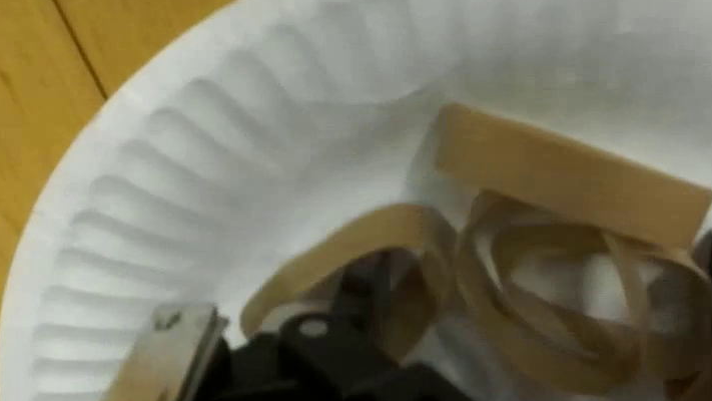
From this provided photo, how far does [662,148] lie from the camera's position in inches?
5.76

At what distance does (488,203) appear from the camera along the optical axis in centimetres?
14.7

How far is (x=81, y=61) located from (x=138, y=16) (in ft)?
0.050

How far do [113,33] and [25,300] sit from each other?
61 mm

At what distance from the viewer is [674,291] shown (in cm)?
15.1

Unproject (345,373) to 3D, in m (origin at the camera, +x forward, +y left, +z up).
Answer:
(0.104, 0.001, -0.024)

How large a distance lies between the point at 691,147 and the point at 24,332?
0.482ft

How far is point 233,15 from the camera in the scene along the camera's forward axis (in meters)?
0.136

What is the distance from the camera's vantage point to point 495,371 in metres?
0.166

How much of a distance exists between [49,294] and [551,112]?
0.367 ft

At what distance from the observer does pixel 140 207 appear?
15.4 centimetres

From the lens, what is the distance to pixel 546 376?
6.07 inches

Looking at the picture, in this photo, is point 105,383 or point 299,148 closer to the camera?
point 299,148

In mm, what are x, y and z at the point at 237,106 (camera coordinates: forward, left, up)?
(143, 22, 18)

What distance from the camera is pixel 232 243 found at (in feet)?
0.527

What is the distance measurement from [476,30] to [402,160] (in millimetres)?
31

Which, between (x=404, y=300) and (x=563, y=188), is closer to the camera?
(x=563, y=188)

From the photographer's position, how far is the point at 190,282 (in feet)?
0.542

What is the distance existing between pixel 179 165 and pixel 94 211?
20mm

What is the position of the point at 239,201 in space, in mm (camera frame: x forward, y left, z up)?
(155, 24, 0)
